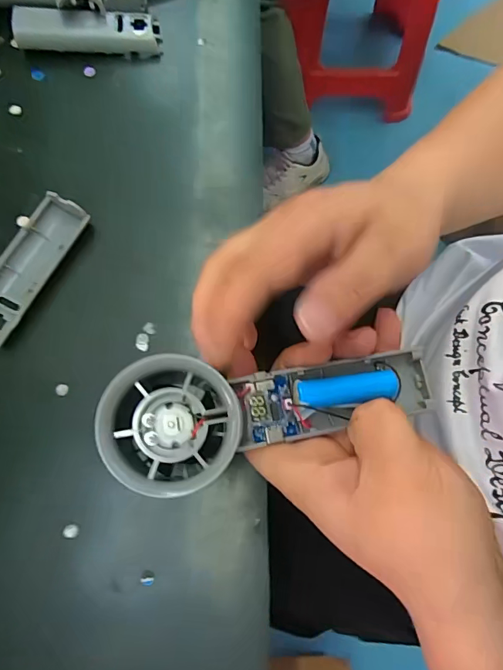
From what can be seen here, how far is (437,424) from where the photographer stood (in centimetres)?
31.4

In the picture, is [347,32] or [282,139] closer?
[282,139]

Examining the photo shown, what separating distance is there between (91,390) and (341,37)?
158.5 centimetres

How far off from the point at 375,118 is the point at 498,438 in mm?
1261

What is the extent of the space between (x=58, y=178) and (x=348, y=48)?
1.490 metres

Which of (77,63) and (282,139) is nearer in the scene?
(77,63)

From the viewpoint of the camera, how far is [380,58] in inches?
59.15

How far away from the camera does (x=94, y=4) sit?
1.104 feet

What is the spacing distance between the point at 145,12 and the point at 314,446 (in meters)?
0.361

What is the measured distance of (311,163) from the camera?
114.4 centimetres

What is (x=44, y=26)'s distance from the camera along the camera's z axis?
34.2 cm

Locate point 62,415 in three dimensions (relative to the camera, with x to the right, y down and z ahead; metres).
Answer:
(-0.118, 0.051, 0.271)

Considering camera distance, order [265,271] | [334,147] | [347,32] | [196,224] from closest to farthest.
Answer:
[265,271], [196,224], [334,147], [347,32]

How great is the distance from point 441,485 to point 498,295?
0.199 meters

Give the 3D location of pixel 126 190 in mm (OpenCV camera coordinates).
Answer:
(-91, -104, 323)

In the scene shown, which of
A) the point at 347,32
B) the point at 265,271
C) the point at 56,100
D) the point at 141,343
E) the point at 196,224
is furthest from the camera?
the point at 347,32

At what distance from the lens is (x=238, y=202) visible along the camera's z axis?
314 millimetres

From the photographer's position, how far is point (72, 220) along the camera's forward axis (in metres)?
0.301

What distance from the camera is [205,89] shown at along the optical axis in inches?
13.59

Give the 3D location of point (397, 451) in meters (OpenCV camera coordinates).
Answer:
(0.057, 0.046, 0.166)

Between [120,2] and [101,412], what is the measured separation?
1.124 ft

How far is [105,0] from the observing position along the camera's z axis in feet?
1.151
